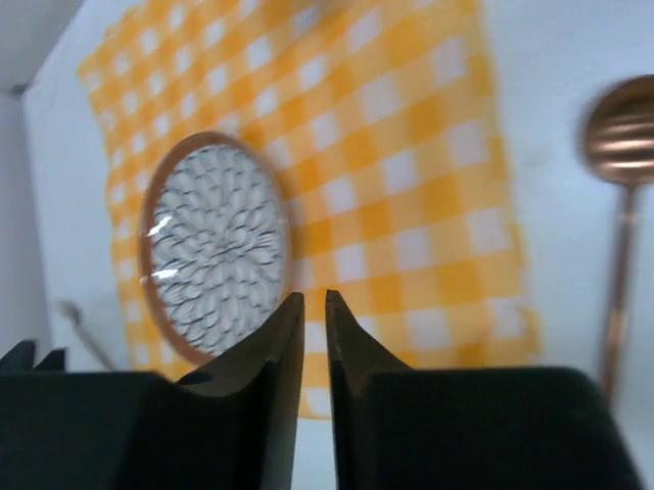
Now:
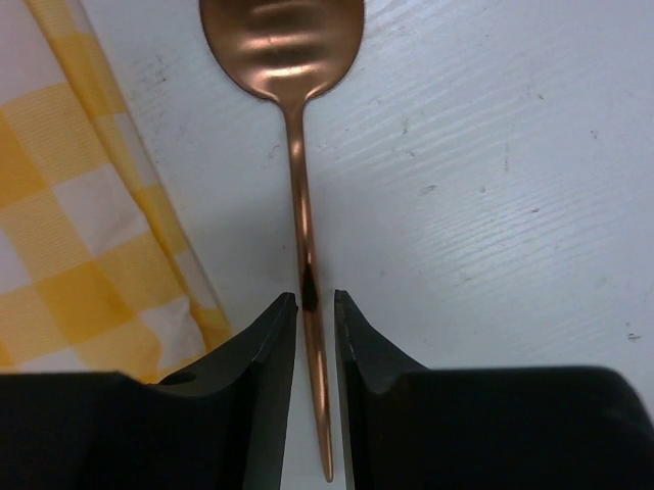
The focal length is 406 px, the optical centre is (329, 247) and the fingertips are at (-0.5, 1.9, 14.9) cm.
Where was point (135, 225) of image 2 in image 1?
[502, 244]
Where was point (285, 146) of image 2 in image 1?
[618, 211]
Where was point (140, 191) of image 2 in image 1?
[510, 225]
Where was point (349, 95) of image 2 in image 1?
out of view
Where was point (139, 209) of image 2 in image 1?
[507, 235]
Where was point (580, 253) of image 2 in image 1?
out of view
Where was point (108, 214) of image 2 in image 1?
[489, 235]
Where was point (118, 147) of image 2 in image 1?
[504, 198]
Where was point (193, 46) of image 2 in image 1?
[566, 146]
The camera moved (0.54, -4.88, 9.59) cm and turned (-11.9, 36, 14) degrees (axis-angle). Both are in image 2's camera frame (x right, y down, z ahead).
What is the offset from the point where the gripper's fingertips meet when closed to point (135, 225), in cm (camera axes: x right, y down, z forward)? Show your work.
Match in image 1: (502, 244)
Lens distortion: small
Without the rotation = (502, 244) rotated by (11.9, -36, -14) degrees = (222, 149)
Disparity in x = 222 − 135 = 87 px
Pixels from centre = 222 − 329 = -107 px
Depth = (focal length × move right − pixels from centre × move ahead) ÷ disparity = (406 × 0.54 − (-107) × 9.59) ÷ 87 = (219.24 − (-1026.13)) ÷ 87 = 1245.37 ÷ 87 = 14.3 cm
Right of the camera = (x − centre x) × depth ÷ focal length = (135 − 329) × 14.3 ÷ 406 = -6.8 cm
Down from the camera = (y − centre y) × depth ÷ focal length = (225 − 247) × 14.3 ÷ 406 = -0.8 cm
Offset = (right, down, depth) − fingertips = (-6.8, -0.8, 14.3) − (-0.5, 1.9, 14.9) = (-6.3, -2.7, -0.6) cm
Between the fingers? no
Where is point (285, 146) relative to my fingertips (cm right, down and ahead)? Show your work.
Match in image 1: (618, 211)
Lens distortion: small
Without the rotation = (618, 211) rotated by (11.9, -36, -14) degrees = (308, 105)
Disparity in y = 105 − 146 = -41 px
Pixels from centre = 105 − 247 = -142 px
Depth = (focal length × move down − pixels from centre × move ahead) ÷ disparity = (406 × (-4.88) − (-142) × 9.59) ÷ (-41) = (-1981.28 − (-1361.78)) ÷ (-41) = -619.5 ÷ (-41) = 15.1 cm
Right of the camera = (x − centre x) × depth ÷ focal length = (285 − 329) × 15.1 ÷ 406 = -1.6 cm
Down from the camera = (y − centre y) × depth ÷ focal length = (146 − 247) × 15.1 ÷ 406 = -3.8 cm
Offset = (right, down, depth) − fingertips = (-1.6, -3.8, 15.1) − (-0.5, 1.9, 14.9) = (-1.1, -5.7, 0.2) cm
Between the fingers? no
